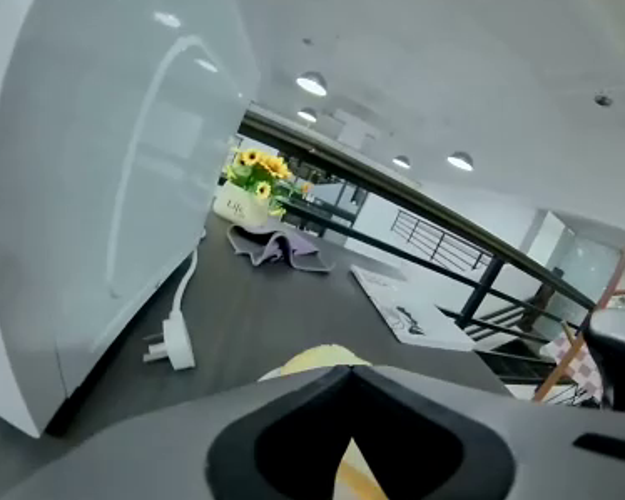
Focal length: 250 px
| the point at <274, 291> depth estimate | 0.362 m |
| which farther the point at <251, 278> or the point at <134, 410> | The point at <251, 278> |
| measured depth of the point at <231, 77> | 0.193 m |
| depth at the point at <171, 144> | 0.152 m |
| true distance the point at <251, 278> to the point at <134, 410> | 0.245 m |
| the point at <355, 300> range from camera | 0.441 m |
